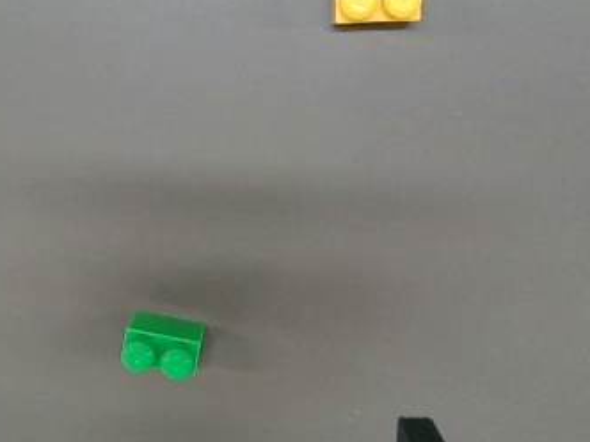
In a Cartesian frame with y pointing up over the image, would subtracting the y of the yellow block at x=377, y=2 from the y of the green two-stud brick at x=166, y=345 give a negative or positive number?
negative
Seen from the camera, would moving leftward make the gripper's sideways miss of the yellow block at x=377, y=2 worse?
yes
Suppose the frame were flipped horizontally; would the green two-stud brick at x=166, y=345 then be leftward of the yellow block at x=377, y=2?
no
Rotate the picture 90 degrees anticlockwise: which edge, bottom or top, is the green two-stud brick at x=166, y=345 now closer to?
bottom
